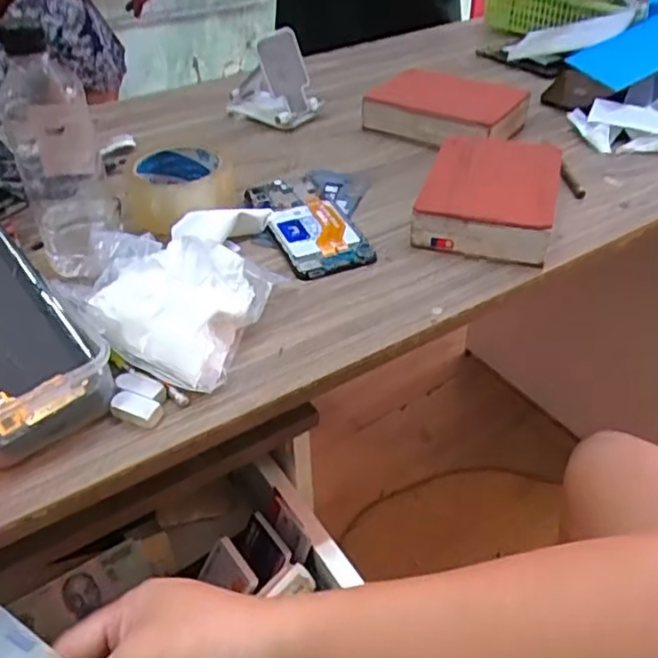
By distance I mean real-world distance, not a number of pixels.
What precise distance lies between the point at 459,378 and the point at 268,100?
88.9 centimetres

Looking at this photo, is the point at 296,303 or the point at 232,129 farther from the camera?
the point at 232,129

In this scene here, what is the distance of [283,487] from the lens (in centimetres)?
57.0

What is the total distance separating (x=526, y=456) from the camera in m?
1.276

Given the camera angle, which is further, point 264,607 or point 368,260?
point 368,260

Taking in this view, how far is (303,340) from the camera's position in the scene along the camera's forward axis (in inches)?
18.60

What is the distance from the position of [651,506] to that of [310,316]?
15.27 inches

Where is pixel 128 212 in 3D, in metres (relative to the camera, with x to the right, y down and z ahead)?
(-0.190, -0.110, 0.612)

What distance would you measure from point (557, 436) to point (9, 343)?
3.768ft

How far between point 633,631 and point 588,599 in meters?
0.025

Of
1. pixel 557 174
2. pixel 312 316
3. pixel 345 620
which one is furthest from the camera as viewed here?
pixel 557 174

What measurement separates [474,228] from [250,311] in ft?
0.676

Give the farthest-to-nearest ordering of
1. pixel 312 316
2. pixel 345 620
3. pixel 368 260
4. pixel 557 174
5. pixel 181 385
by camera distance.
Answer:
pixel 557 174 → pixel 368 260 → pixel 312 316 → pixel 181 385 → pixel 345 620

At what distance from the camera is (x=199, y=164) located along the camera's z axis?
24.75 inches

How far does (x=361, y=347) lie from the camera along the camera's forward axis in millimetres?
467

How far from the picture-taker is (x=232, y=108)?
2.682 ft

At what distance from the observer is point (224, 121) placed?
819mm

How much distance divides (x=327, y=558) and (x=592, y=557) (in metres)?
0.236

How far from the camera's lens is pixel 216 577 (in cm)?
53.4

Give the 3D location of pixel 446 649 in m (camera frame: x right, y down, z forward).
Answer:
(0.063, 0.173, 0.347)

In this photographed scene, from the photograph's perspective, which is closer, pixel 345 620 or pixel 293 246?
pixel 345 620

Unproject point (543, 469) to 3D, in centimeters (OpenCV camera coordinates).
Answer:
(41.6, 27.1, 124.9)

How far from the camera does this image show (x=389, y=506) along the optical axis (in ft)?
3.897
